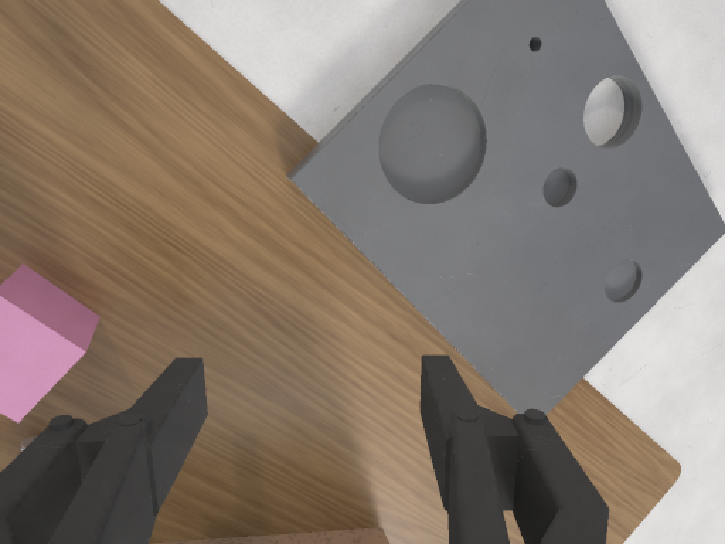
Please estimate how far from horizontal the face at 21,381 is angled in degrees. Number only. 0
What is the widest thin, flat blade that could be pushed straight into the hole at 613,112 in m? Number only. 0.028
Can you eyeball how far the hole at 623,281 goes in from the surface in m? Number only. 0.003
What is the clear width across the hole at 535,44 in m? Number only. 0.005
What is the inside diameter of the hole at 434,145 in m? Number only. 0.044
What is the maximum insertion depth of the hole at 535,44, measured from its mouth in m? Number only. 0.006
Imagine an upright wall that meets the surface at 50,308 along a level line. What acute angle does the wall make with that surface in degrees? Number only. 0
